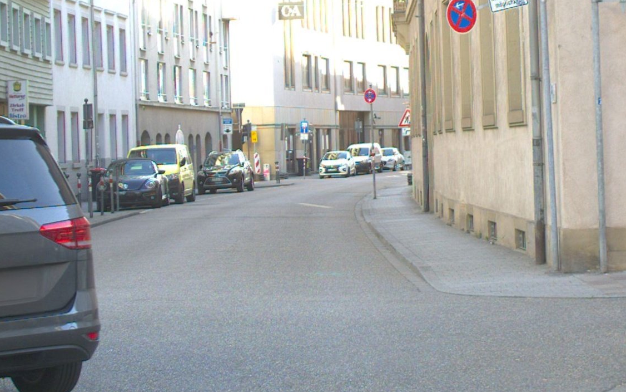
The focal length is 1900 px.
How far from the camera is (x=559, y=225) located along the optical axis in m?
21.5

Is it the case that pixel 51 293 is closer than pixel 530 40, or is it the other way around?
pixel 51 293

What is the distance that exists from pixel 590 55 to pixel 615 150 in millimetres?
1035

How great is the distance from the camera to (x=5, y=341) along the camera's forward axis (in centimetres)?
969

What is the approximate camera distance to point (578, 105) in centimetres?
2037

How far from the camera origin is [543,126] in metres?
23.2

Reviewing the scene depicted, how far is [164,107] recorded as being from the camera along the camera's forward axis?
73.7m

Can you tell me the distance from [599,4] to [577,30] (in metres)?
0.35

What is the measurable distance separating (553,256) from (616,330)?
7.50m

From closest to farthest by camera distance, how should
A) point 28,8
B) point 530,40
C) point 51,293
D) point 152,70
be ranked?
point 51,293 < point 530,40 < point 28,8 < point 152,70

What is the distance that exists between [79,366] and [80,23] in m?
50.1

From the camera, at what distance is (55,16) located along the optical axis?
5328cm

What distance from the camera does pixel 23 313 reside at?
9752 millimetres

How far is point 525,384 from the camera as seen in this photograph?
38.0 ft

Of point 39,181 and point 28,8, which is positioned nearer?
point 39,181

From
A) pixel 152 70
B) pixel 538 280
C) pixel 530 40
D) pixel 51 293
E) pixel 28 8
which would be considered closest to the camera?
pixel 51 293

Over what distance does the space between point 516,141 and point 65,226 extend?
652 inches

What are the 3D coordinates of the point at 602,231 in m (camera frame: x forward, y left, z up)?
(20.36, -3.08, -0.38)

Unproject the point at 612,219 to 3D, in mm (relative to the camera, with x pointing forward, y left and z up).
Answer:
(20373, -3194, -246)

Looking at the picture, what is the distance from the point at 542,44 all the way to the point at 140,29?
48.3 metres

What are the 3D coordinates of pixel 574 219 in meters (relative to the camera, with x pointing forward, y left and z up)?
(20.61, -2.82, -0.25)

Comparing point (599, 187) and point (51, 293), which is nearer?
point (51, 293)

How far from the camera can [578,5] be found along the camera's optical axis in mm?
20278
